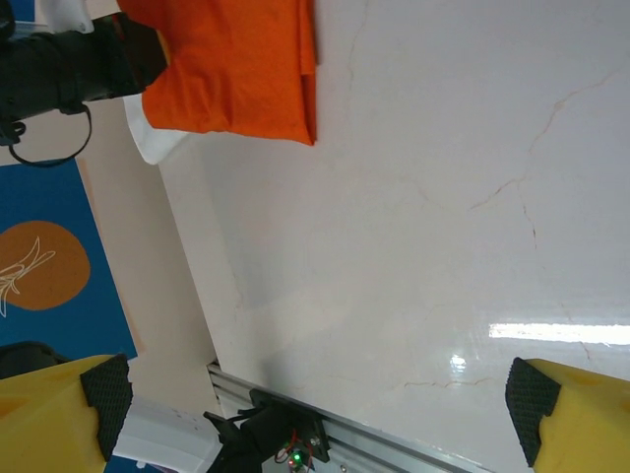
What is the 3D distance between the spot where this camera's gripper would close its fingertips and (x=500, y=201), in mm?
208

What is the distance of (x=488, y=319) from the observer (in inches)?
11.07

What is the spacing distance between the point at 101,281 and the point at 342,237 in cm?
57.5

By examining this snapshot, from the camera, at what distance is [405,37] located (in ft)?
0.904

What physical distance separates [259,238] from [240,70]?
0.210 m

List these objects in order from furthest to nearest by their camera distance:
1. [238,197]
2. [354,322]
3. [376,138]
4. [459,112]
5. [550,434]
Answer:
[238,197] → [354,322] → [376,138] → [459,112] → [550,434]

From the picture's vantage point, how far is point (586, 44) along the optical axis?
0.647 ft

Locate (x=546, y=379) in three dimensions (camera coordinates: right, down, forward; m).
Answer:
(0.048, 0.030, 0.079)

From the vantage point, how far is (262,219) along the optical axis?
49.9 centimetres

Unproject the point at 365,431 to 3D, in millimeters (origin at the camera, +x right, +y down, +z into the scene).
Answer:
(60, 223, 441)

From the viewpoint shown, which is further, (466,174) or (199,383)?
(199,383)

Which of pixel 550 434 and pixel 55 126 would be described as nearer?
pixel 550 434

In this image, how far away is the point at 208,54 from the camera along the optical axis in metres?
0.424

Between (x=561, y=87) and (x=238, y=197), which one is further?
(x=238, y=197)

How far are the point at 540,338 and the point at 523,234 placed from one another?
7.1 centimetres

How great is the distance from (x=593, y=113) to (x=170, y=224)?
78.6 centimetres

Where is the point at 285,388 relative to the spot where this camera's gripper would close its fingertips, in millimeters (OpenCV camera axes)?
(-42, 192, 479)

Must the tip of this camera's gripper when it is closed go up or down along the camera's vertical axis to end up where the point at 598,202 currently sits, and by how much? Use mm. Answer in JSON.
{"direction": "up", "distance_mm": 52}

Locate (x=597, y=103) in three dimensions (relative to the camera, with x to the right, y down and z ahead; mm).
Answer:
(148, -69, 200)

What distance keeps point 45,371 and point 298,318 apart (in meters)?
0.419

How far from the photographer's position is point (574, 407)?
71 mm

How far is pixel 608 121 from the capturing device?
0.649 ft

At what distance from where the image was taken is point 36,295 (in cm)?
68.3

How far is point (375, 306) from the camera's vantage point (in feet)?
1.224

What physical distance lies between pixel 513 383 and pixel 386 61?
26.3cm

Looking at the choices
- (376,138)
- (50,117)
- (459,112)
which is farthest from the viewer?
(50,117)

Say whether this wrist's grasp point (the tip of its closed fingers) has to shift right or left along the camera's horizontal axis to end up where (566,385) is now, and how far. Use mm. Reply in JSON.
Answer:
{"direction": "right", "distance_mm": 48}
